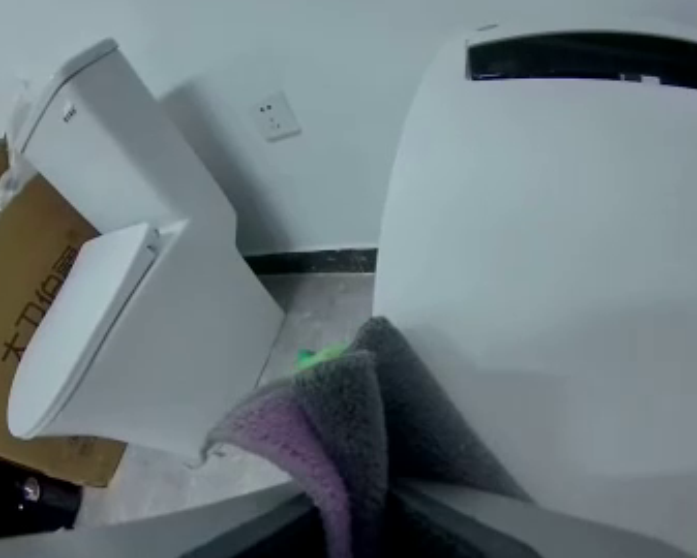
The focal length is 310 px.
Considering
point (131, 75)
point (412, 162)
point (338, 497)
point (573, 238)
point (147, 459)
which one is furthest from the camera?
point (147, 459)

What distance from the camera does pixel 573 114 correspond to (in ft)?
0.547

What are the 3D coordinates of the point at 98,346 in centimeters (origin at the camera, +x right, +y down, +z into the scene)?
(-38.9, 9.2, 40.5)

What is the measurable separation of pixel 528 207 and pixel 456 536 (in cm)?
15.4

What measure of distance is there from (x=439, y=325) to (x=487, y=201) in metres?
0.075

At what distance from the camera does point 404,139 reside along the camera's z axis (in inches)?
8.30

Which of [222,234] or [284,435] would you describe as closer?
[284,435]

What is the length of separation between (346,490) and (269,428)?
30 mm

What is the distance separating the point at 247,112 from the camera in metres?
0.558

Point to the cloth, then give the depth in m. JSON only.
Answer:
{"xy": [340, 420], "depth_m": 0.089}

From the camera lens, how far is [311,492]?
7.3cm

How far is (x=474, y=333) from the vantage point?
0.438 ft

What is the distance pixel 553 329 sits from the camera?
4.74 inches

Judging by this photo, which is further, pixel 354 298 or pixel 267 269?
pixel 267 269

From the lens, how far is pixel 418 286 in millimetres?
155

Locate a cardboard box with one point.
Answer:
[5,315]

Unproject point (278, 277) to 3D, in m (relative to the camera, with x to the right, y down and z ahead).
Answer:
(-0.220, -0.005, 0.970)

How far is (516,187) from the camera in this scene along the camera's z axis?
0.159 m

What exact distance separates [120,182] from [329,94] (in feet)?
1.281
